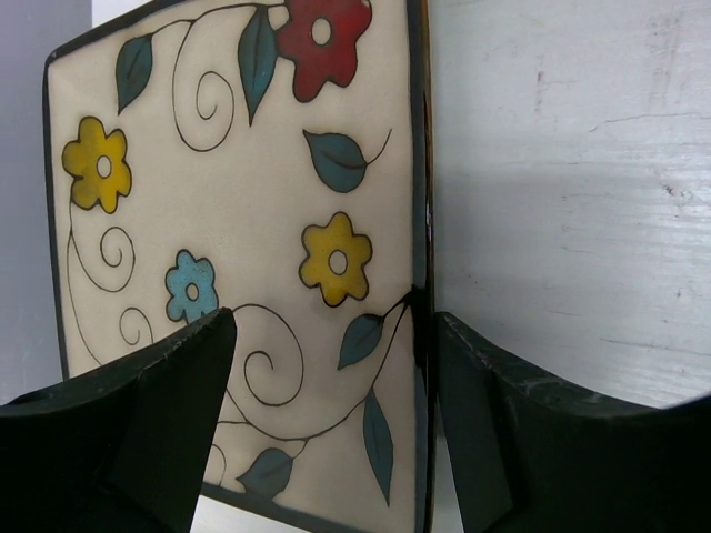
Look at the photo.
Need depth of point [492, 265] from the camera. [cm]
14.2
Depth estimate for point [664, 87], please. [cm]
11.6
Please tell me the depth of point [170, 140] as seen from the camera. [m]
0.186
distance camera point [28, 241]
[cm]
24.8
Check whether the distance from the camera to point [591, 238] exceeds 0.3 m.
Nope
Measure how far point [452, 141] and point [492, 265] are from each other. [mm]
43
